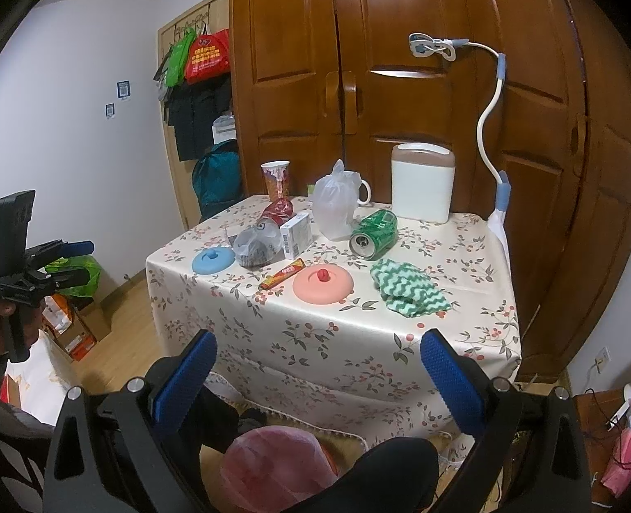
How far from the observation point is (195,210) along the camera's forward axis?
80.23 inches

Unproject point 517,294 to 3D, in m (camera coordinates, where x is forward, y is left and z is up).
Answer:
(0.670, -0.710, -0.128)

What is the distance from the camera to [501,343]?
0.847 ft

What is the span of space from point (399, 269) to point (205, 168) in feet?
2.812

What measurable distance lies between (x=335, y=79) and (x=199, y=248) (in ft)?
1.965

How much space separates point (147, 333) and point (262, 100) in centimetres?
146.0

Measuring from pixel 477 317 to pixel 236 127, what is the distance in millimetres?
929

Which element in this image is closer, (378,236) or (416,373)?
(416,373)

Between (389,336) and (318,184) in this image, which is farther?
(318,184)

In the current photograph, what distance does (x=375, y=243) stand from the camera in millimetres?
444

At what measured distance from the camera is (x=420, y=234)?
1.798ft

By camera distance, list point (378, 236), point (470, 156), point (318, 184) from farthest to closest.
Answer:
point (470, 156) → point (318, 184) → point (378, 236)

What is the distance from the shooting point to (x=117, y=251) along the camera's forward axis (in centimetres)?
161.5

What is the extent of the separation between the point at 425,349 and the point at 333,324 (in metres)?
0.246

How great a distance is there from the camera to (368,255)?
46.5 cm

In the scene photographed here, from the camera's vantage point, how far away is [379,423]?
1.423 ft

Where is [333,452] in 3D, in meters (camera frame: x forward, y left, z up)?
(0.695, -0.063, -0.689)

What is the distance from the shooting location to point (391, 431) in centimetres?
42.8

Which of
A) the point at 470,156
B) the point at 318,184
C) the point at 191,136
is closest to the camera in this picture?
the point at 318,184

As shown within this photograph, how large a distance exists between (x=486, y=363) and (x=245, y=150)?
3.086 feet

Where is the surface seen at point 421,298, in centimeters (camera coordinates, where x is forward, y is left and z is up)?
(32.5, -14.7, -5.7)

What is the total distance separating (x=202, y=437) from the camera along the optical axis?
52.9cm
